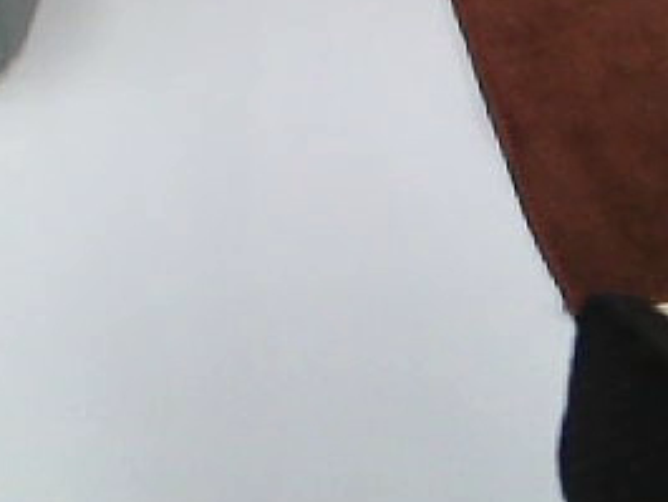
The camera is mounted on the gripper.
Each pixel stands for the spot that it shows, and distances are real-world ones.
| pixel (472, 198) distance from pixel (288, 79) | 3 inches |
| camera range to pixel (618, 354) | 4 inches |
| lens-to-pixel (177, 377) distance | 16 inches |
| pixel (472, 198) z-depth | 17 inches |
